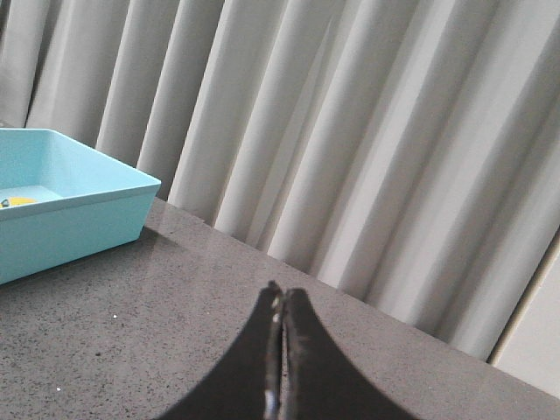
depth check: the point at (301, 52) vs the point at (22, 257), which is farther point at (301, 52)
distance camera the point at (424, 136)
I need it in meters. Leave out the unit. 0.704
The point at (534, 360) closer than 1.4 metres to the lens? Yes
Which of the point at (242, 312) and the point at (207, 234) is the camera farther from? point at (207, 234)
What's the camera's distance to the point at (234, 315)? I need it in meters. Leave out the unit. 0.578
